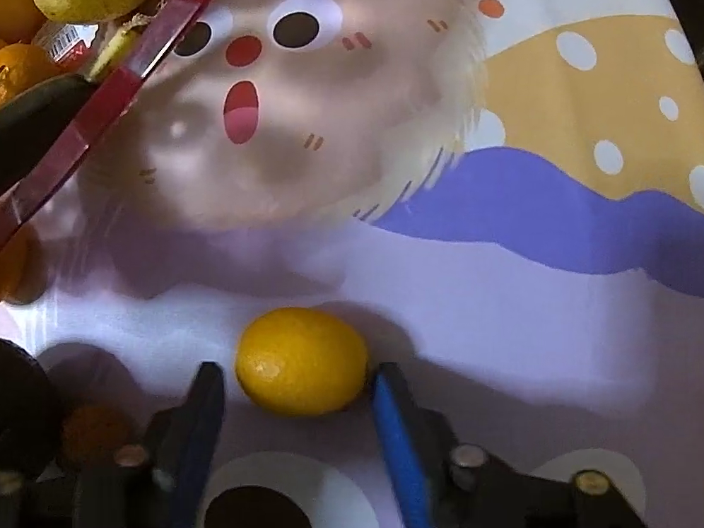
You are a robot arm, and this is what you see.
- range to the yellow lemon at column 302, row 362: 10.7 cm
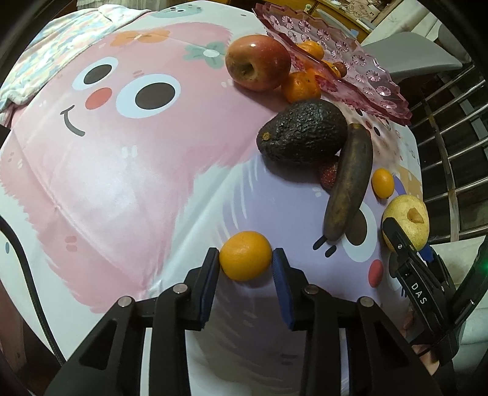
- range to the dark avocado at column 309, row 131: 12.1 cm
